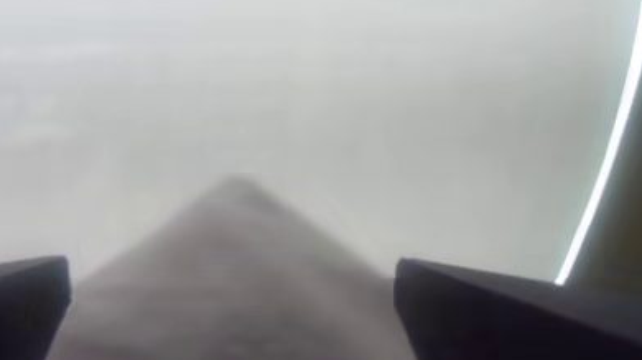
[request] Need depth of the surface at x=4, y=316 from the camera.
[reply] 7.5 centimeters.
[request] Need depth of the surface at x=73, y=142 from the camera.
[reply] 44.3 centimeters.
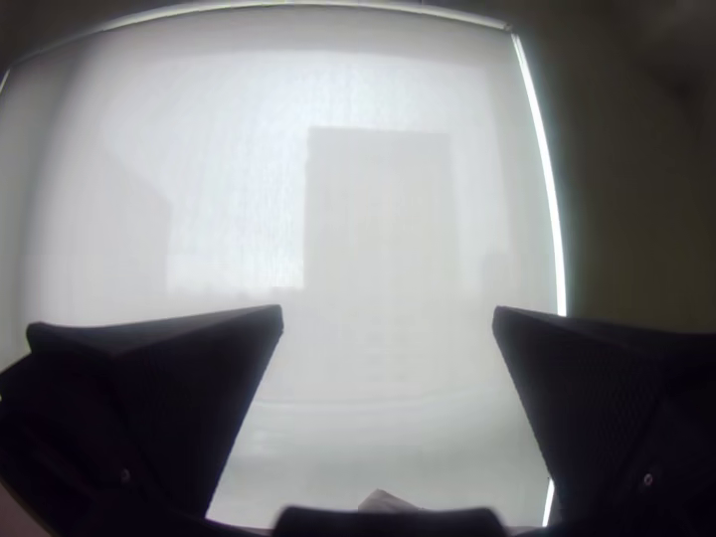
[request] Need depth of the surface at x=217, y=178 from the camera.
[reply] 66.1 centimeters.
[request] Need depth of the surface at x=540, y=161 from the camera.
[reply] 73.3 centimeters.
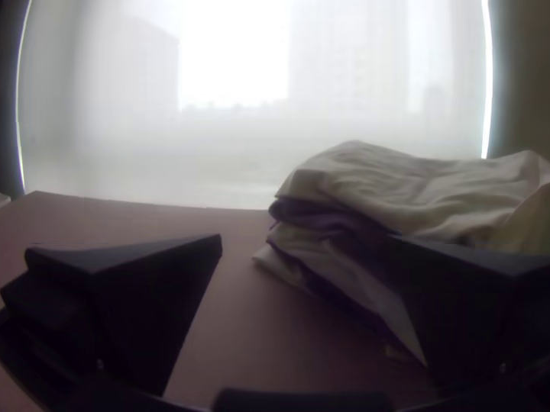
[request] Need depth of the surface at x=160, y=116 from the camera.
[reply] 67.9 centimeters.
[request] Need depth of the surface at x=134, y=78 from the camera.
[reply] 64.5 centimeters.
